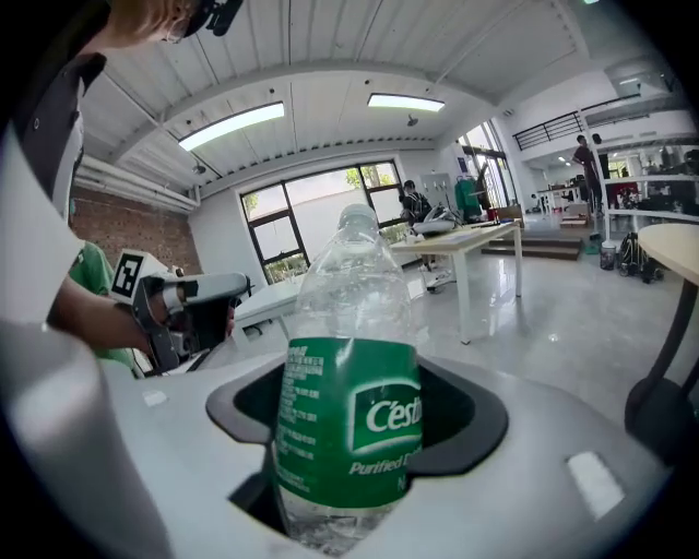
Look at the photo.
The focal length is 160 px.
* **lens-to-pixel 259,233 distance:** 3.0 metres
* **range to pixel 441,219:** 1.3 metres
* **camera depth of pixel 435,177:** 2.9 metres
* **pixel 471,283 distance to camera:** 1.9 metres
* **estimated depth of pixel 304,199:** 3.1 metres
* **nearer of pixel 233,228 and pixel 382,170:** pixel 233,228
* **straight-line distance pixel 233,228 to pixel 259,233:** 0.5 metres
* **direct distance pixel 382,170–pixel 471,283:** 3.1 metres
